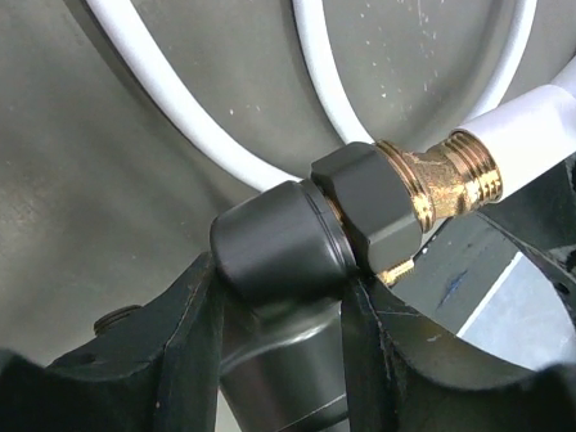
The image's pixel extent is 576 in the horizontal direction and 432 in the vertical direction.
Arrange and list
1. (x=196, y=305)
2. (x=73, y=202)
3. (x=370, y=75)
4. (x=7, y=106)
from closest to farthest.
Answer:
(x=196, y=305)
(x=7, y=106)
(x=73, y=202)
(x=370, y=75)

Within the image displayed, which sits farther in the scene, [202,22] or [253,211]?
[202,22]

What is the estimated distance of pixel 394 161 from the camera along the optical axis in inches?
4.59

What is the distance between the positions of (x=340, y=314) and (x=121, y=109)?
130mm

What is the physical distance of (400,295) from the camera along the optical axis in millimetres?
385

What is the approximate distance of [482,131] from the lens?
128mm

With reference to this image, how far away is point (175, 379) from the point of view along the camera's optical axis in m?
0.08

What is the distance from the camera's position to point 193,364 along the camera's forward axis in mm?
94

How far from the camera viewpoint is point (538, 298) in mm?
564

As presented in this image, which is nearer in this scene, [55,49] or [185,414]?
[185,414]

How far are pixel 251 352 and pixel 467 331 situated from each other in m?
0.39

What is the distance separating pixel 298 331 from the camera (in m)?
0.13

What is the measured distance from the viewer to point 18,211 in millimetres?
194

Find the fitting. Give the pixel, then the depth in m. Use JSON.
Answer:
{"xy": [277, 242], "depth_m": 0.111}

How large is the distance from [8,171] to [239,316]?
118 mm

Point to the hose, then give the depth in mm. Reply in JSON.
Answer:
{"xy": [532, 130], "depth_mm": 127}

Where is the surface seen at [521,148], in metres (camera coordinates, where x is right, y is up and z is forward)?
(0.059, 0.017, 0.126)

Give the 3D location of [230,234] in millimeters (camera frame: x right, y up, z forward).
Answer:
(-13, -4, 113)

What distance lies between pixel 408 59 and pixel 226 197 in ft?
0.49
